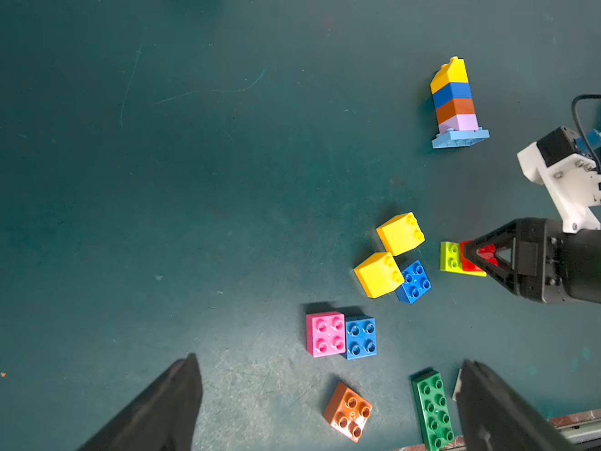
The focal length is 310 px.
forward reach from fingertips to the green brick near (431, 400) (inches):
5.3
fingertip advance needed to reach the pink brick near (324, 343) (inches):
5.1
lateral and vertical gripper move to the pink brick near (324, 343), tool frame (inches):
0.2 left, then 5.3 down
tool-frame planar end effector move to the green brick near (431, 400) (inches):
4.1 right, then 8.5 down
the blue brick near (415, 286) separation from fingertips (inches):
9.3
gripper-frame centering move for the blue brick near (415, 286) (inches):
3.4 right, then 4.8 down
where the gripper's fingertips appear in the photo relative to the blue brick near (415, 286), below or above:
below
